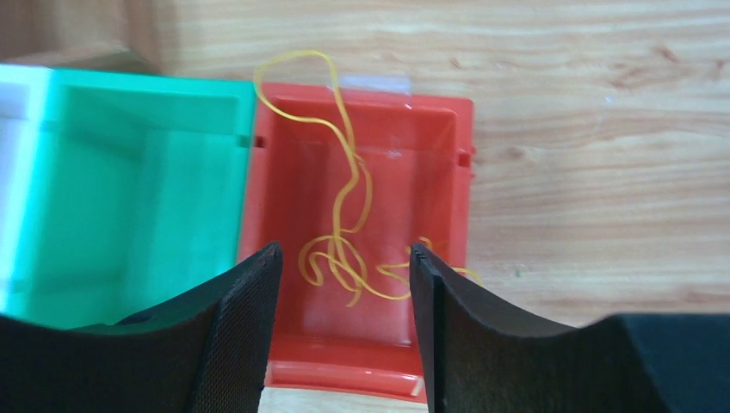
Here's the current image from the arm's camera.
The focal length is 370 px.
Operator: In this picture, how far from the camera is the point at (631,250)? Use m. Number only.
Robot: 0.266
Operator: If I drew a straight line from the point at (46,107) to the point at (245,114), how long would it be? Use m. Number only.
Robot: 0.115
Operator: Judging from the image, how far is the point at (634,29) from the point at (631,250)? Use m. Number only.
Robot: 0.171
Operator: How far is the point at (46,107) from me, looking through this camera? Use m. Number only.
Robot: 0.208
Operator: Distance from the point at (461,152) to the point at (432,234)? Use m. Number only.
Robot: 0.066
